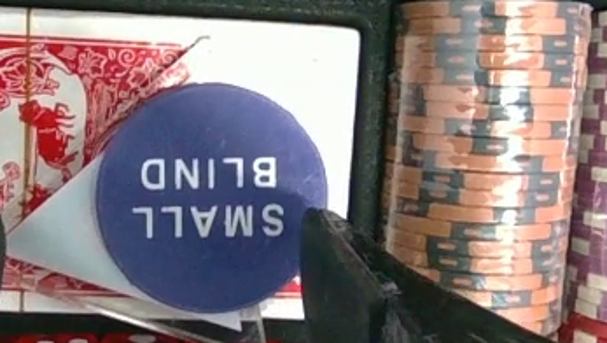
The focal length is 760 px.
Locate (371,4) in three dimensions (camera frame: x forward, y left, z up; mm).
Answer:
(164, -14, 36)

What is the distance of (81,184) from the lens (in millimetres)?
150

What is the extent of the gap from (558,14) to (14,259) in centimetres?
11.9

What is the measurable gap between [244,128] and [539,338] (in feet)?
0.266

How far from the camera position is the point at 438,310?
9.5 cm

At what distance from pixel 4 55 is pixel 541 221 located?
4.47 inches

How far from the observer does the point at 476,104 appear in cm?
15.4

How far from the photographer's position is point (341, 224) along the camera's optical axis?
133 millimetres

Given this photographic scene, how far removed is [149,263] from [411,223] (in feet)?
0.179

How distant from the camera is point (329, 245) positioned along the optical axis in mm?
122

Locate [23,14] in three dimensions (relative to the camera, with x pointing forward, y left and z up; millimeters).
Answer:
(148, 57, 32)

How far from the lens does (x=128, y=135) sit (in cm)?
14.9

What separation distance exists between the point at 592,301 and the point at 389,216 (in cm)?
4.8

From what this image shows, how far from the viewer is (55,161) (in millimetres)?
153

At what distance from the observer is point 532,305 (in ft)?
0.527

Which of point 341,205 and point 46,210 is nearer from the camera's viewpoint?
point 46,210

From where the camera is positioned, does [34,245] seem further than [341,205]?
No

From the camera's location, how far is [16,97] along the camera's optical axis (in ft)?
0.493

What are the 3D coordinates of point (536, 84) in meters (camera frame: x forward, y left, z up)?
(0.154, -0.044, 0.017)
